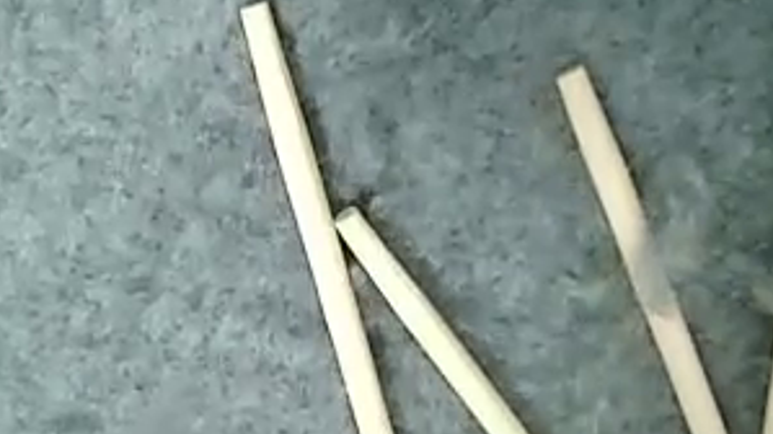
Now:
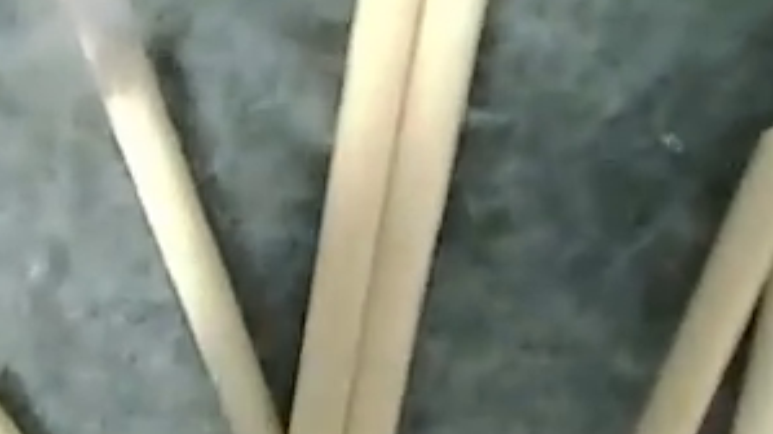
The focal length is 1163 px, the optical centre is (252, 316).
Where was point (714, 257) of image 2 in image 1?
out of view
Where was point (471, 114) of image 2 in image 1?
out of view
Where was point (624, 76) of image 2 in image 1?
out of view
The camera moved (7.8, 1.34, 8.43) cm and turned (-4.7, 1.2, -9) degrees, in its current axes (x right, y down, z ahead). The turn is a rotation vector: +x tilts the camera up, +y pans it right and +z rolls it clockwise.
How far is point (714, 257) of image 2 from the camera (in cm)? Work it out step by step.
Match in image 1: out of view, so can't triangulate
Depth by eye ≈ 12.0 cm
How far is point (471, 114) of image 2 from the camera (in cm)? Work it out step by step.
Match in image 1: out of view, so can't triangulate
Depth by eye ≈ 11.6 cm
